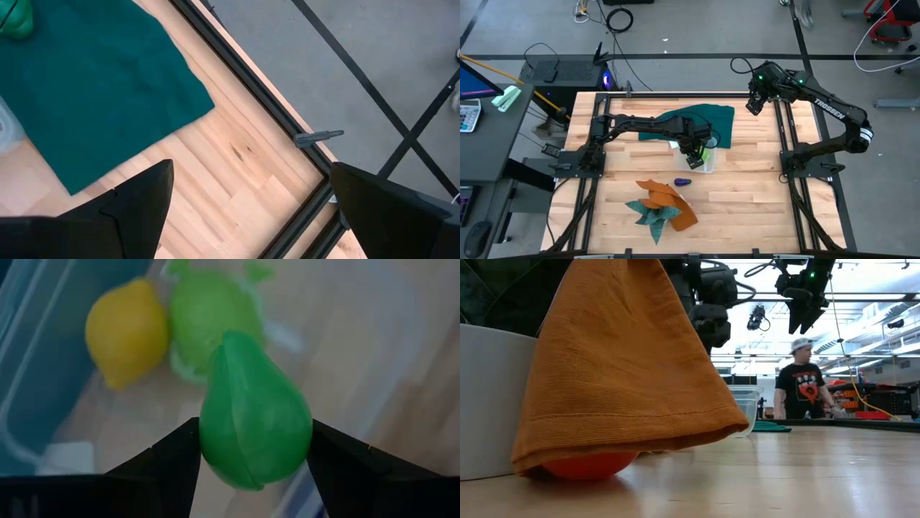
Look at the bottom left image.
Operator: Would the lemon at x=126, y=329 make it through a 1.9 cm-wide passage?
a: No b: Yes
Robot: a
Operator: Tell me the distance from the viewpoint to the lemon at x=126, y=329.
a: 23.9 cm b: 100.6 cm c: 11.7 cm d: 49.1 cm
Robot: c
